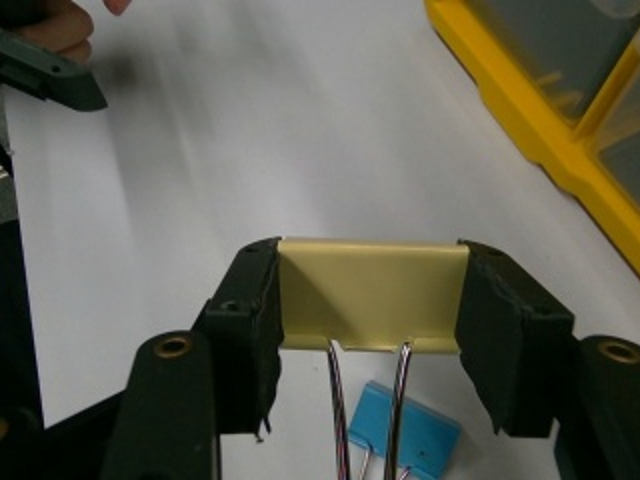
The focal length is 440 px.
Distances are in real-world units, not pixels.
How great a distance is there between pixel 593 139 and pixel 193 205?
0.209 m

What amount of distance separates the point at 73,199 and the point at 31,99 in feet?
0.338

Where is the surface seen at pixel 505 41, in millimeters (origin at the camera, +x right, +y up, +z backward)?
(100, 108, -232)

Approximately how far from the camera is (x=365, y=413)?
0.180 m

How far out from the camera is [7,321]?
0.977 feet

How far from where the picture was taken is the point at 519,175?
23.2 cm

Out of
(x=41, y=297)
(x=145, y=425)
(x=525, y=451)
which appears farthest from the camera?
(x=41, y=297)

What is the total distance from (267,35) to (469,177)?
0.174 metres

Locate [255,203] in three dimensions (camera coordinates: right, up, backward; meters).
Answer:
(-0.037, 0.021, -0.248)

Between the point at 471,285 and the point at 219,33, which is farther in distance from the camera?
the point at 219,33

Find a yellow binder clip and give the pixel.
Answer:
[369,293]

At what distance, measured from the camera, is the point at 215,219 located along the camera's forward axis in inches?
9.72

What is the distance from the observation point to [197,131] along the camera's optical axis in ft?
0.902

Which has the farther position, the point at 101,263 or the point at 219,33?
the point at 219,33

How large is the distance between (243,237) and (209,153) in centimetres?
6.4

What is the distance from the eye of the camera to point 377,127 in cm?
25.8

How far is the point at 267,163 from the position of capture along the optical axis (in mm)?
258

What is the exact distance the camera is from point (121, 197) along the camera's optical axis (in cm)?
26.2
